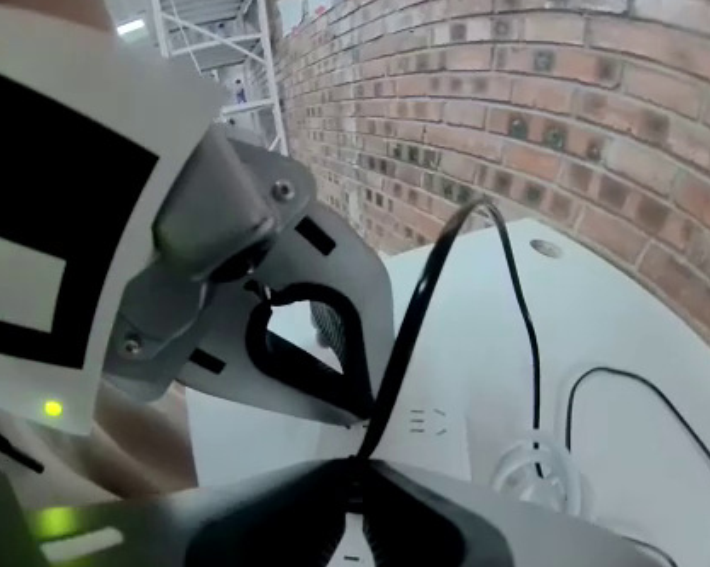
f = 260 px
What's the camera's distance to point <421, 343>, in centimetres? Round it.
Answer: I'd estimate 23 centimetres.
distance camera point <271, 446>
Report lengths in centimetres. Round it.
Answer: 16 centimetres from the camera.
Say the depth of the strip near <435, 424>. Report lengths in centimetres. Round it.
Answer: It's 14 centimetres away.
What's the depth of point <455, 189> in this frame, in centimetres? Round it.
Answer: Looks like 61 centimetres.
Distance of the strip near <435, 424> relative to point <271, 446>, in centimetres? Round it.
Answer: Close to 12 centimetres.
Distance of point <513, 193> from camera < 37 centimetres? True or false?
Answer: false
